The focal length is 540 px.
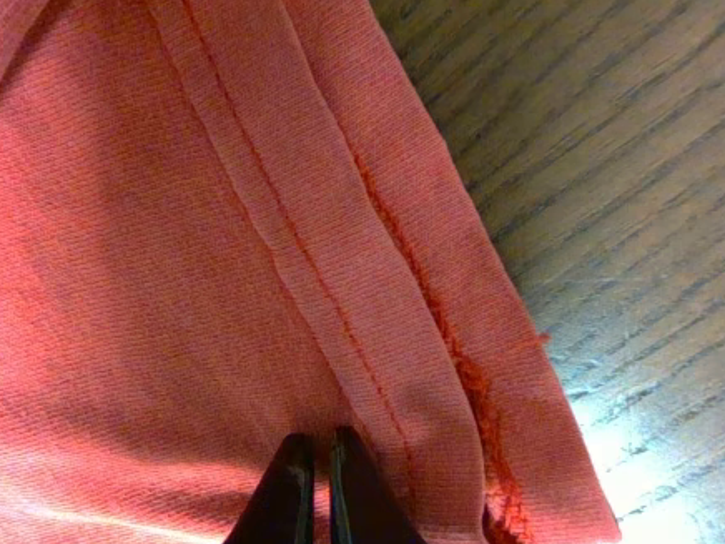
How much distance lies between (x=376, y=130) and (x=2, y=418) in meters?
0.081

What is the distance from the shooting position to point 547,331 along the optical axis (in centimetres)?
8.9

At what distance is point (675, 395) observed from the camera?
9.1 cm

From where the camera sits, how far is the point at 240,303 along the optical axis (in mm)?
88

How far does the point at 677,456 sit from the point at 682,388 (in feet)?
0.041

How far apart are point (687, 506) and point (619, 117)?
6.7cm

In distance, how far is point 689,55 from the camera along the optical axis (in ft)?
0.252

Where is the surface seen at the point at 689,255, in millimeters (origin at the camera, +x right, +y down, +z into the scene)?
(49, -2, 84)

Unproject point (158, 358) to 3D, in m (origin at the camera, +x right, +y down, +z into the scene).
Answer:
(-0.035, 0.015, 0.089)

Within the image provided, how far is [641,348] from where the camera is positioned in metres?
0.089

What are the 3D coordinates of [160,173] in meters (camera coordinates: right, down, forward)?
(-0.032, -0.016, 0.083)

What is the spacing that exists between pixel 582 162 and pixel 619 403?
0.132 ft

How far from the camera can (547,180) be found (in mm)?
82

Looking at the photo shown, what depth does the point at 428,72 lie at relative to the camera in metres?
0.079

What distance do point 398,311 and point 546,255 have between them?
0.079ft

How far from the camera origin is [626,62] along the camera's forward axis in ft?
0.254

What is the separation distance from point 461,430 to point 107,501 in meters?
0.064

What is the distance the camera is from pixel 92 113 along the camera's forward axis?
8.0 centimetres
